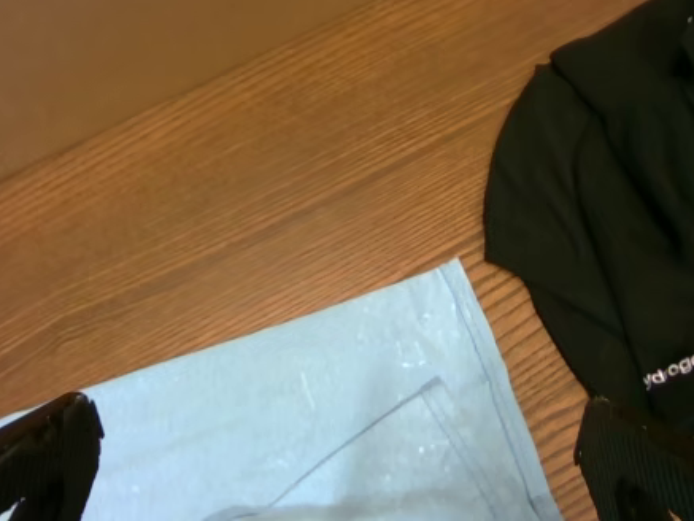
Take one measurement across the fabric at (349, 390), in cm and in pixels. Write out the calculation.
Physical size ~ 29.1 cm
Edges: (84, 390), (510, 390)
Size in the image = 510 - 84 = 426 px
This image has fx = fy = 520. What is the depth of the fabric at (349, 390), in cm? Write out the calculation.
Depth = focal length * physical size / size in the image = 520 * 29.1 / 426 = 35.5 cm
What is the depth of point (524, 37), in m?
0.46
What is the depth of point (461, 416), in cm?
32.8
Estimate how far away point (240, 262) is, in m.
0.39
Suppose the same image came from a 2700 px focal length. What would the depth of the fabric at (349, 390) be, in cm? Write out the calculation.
Depth = focal length * physical size / size in the image = 2700 * 29.1 / 426 = 184.4 cm
